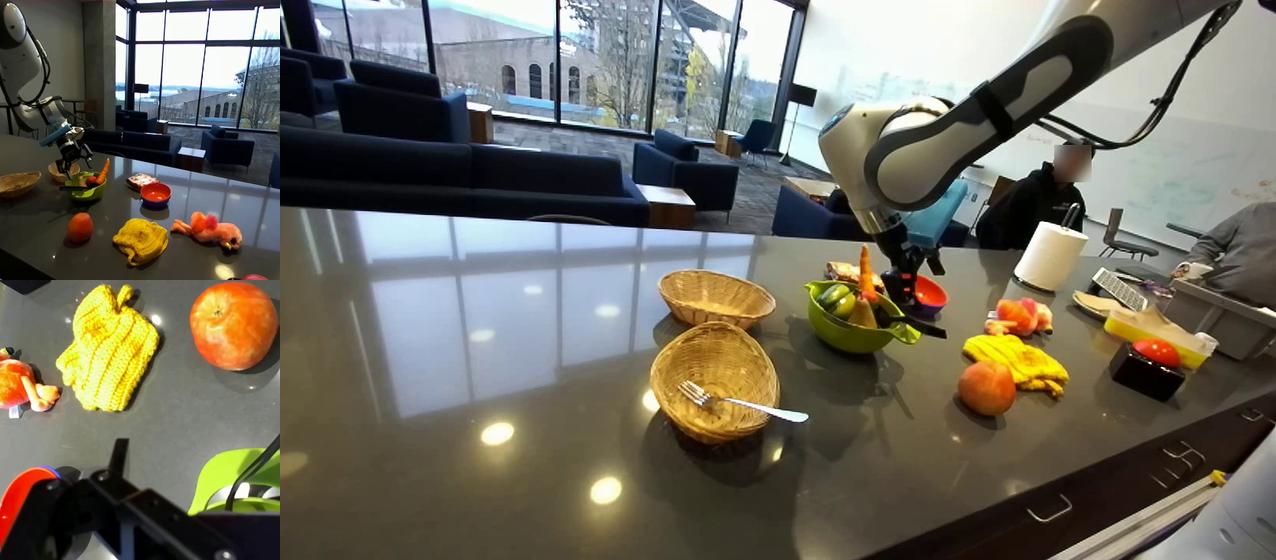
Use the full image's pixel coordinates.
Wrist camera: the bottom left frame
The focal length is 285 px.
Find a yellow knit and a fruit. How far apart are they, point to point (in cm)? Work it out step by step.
Yellow knit: pixel (111, 358), depth ≈ 40.1 cm
Fruit: pixel (234, 326), depth ≈ 27.1 cm
Difference in the image plane ≈ 13.6 cm
Depth difference = 40.1 − 27.1 = 13.0 cm
Straight-line distance = √(difference in the image plane² + depth difference²) = √(13.6² + 13.0²) = 18.8 cm
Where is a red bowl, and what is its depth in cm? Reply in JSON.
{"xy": [16, 498], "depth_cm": 45.1}
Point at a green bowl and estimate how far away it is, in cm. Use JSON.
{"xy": [216, 472], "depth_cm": 24.4}
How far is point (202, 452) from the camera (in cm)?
34.5
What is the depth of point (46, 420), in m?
0.521
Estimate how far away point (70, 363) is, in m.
0.450
